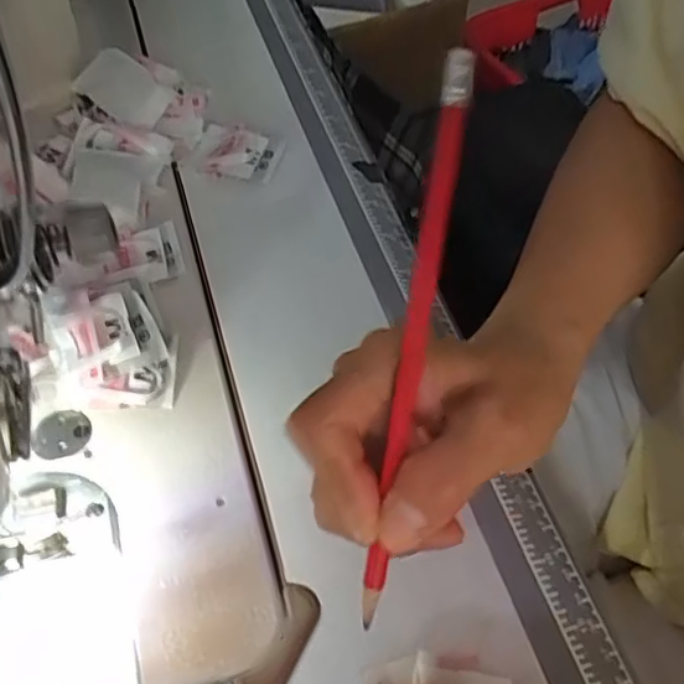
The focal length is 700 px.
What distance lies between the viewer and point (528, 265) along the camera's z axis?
1.058 feet

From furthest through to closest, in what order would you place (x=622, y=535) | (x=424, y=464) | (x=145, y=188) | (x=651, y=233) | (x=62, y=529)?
(x=622, y=535)
(x=145, y=188)
(x=651, y=233)
(x=62, y=529)
(x=424, y=464)

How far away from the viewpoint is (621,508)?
1.396ft

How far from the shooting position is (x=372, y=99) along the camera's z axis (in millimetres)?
557

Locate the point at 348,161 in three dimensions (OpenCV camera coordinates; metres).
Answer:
(0.004, -0.103, 0.397)

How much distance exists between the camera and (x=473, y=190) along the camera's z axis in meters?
0.832

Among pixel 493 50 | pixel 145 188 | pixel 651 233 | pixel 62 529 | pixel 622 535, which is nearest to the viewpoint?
pixel 62 529

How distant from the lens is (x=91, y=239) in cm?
19.2

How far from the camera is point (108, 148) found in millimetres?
376

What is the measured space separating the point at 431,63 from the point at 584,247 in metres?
0.598

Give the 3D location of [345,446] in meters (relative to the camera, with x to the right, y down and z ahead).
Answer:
(0.001, 0.032, 0.212)

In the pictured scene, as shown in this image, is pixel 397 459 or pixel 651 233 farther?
pixel 651 233

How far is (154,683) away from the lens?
0.243 metres

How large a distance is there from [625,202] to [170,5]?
1.258 feet

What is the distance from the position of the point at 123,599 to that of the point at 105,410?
81 millimetres

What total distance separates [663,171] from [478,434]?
19.2 centimetres

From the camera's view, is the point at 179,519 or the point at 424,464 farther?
the point at 179,519

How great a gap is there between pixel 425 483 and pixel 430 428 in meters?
0.023

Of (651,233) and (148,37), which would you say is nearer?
(651,233)

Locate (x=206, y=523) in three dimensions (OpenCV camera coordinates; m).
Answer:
(-0.054, 0.072, 0.277)

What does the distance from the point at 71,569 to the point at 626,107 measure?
0.331m

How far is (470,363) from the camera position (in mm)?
232

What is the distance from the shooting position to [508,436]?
217 mm
